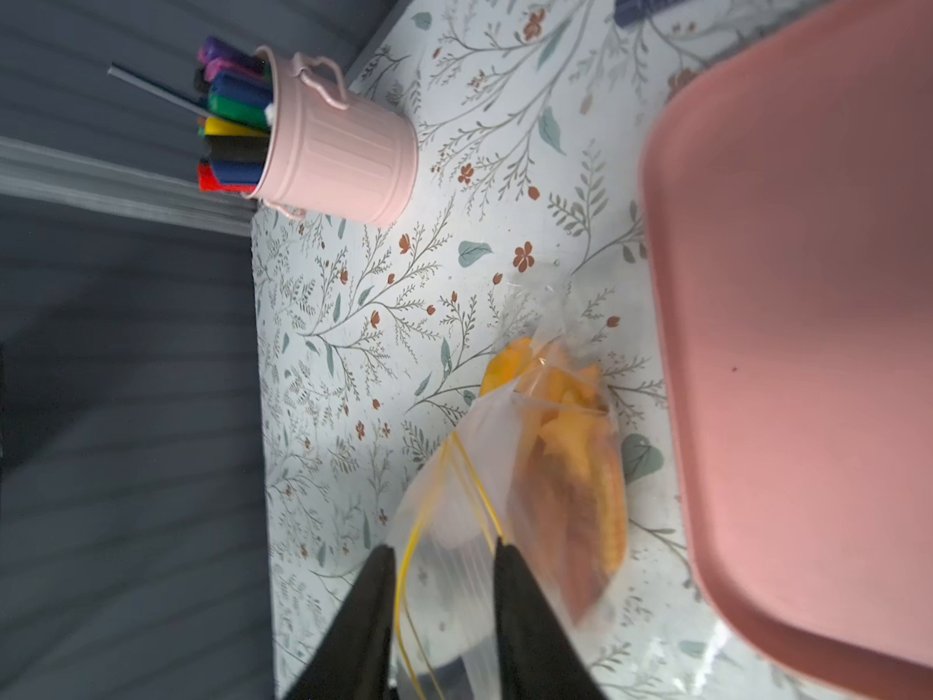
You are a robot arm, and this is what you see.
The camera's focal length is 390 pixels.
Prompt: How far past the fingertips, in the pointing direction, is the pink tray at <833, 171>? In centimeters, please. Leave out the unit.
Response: 9.3

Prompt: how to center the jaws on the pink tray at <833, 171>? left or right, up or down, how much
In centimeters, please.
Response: right by 13.9, then up by 7.7

